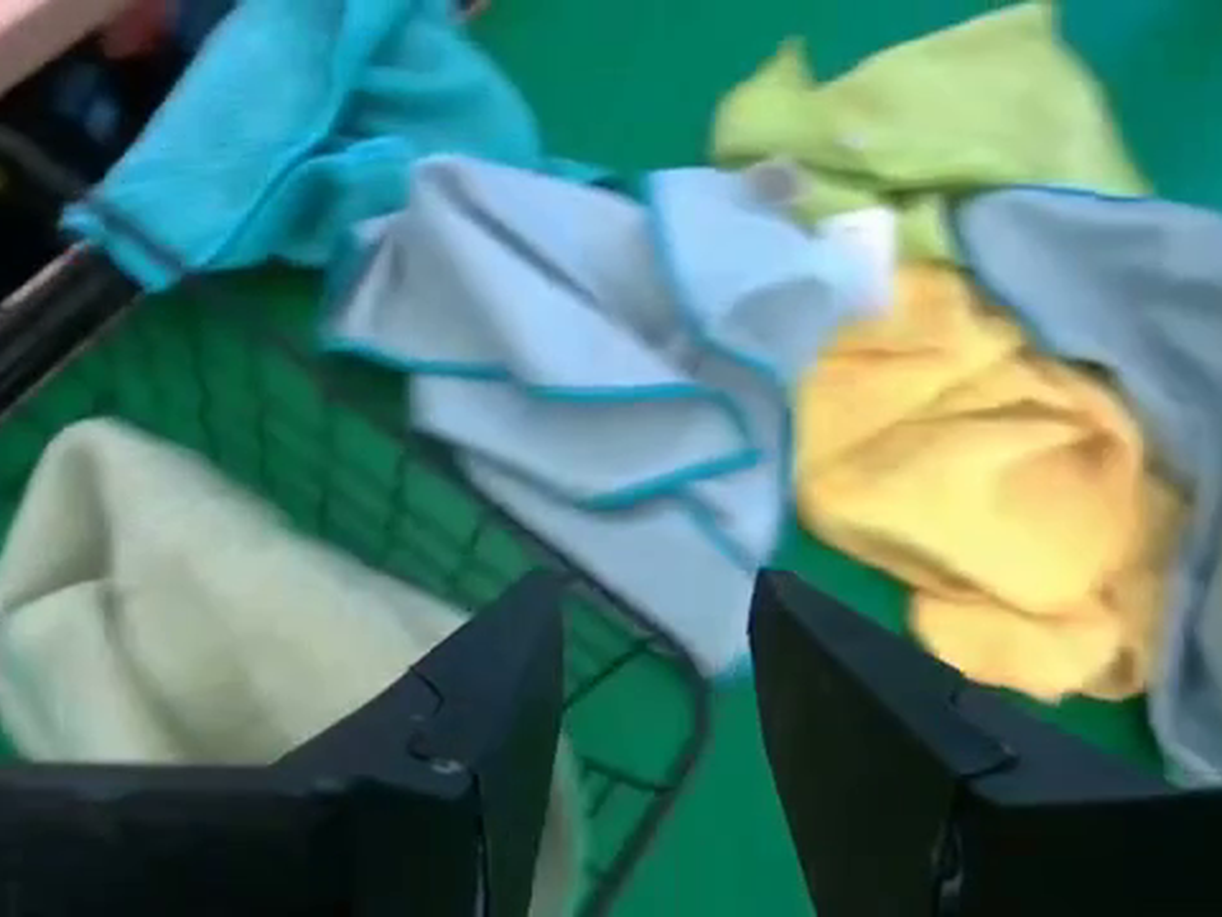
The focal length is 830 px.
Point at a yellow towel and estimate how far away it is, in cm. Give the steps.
Position in the image: (978, 485)
Edges: (829, 353), (1149, 633)
Size in the image = √((1149 - 829)² + (633 - 353)²) = 425 px
Actual size ≈ 18.7 cm
Distance = focal length · actual size / size in the image = 830 · 18.7 / 425 = 36.5 cm
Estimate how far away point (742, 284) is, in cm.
34.0
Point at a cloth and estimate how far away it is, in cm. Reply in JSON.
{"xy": [187, 638], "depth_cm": 24.6}
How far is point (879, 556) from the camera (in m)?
0.36
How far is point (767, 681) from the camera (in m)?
0.10
